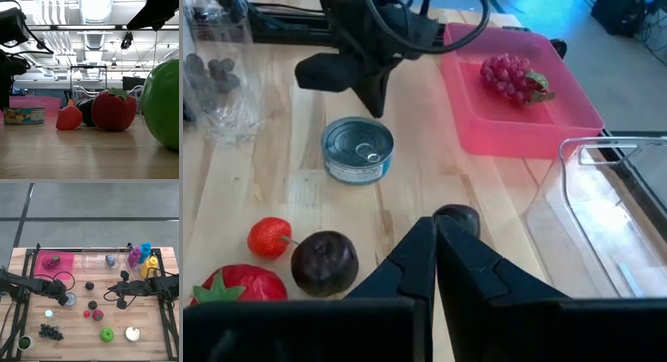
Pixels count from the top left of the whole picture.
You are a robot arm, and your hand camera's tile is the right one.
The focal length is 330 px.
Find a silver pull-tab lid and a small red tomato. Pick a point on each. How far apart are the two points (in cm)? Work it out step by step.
Silver pull-tab lid: pixel (358, 151), depth ≈ 37.8 cm
Small red tomato: pixel (270, 236), depth ≈ 29.8 cm
Offset in the image plane ≈ 10.8 cm
Depth offset = 37.8 - 29.8 = 8.0 cm
Distance = sqrt(offset in the image plane^2 + depth offset^2) = sqrt(10.8^2 + 8.0^2) = 13.4 cm
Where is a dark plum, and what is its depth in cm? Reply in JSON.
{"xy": [324, 262], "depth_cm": 26.9}
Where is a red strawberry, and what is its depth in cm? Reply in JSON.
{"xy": [239, 284], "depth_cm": 23.5}
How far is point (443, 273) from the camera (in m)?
0.090
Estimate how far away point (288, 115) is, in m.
0.443
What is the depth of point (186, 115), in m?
0.396
